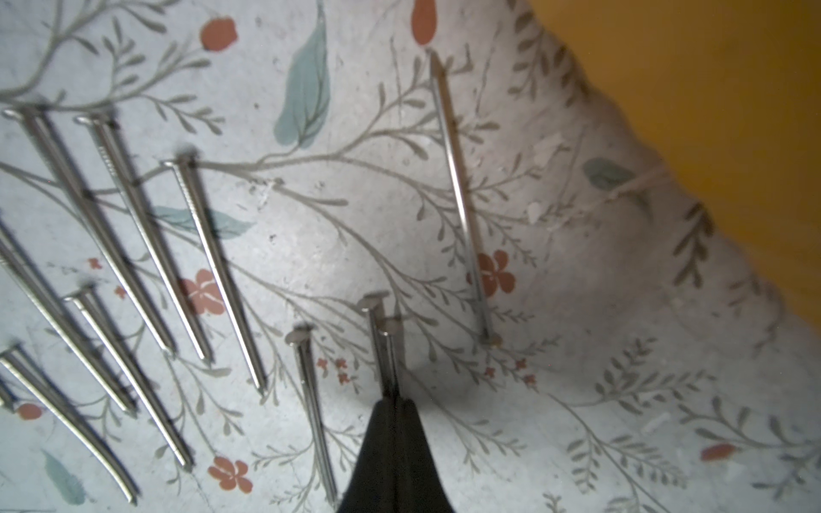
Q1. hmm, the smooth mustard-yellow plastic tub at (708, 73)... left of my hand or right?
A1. right

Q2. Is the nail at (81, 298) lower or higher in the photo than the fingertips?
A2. higher

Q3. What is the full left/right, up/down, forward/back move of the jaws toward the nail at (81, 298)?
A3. left: 99 millimetres, up: 36 millimetres, forward: 10 millimetres

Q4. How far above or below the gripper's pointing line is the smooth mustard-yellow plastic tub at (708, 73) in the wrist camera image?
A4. up: 92 millimetres

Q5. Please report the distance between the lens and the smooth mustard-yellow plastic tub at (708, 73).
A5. 64 millimetres

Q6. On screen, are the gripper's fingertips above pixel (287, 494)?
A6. yes

